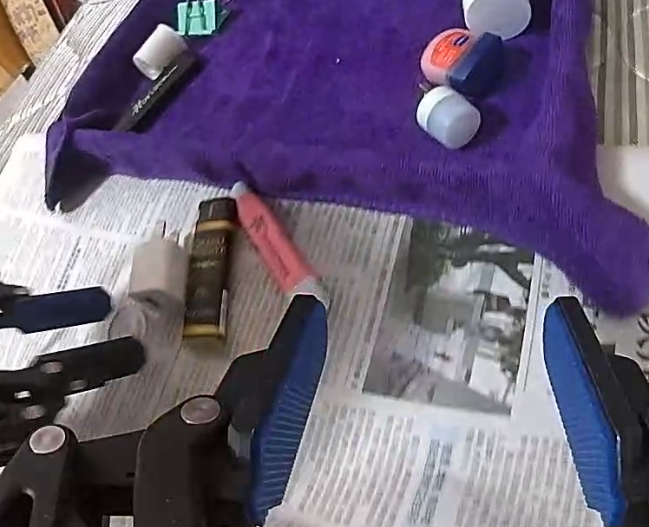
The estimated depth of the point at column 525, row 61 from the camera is 246 mm.
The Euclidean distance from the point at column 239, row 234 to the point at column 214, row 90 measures 115 mm.
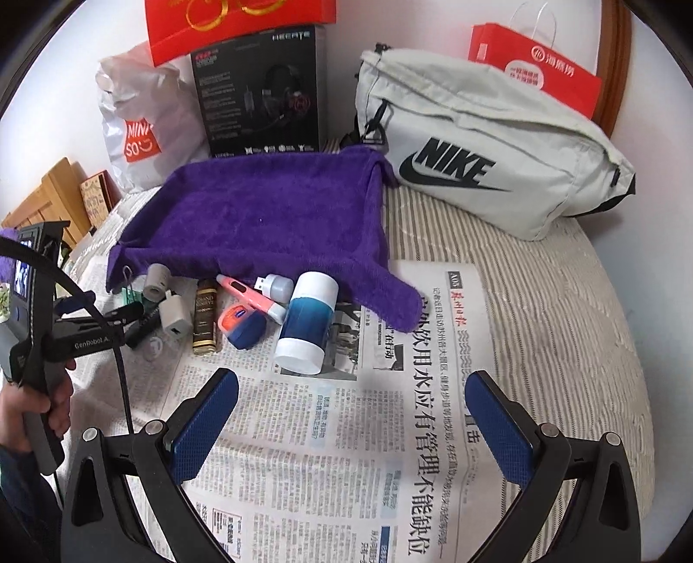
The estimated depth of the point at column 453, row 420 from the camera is 172 mm.
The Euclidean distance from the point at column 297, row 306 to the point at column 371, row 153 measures 240 mm.
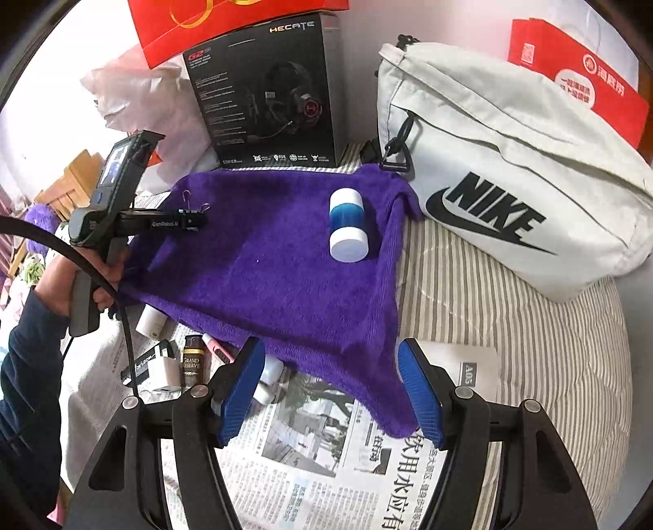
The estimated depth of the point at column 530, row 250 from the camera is 181 mm.
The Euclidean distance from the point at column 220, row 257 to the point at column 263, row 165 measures 192 mm.
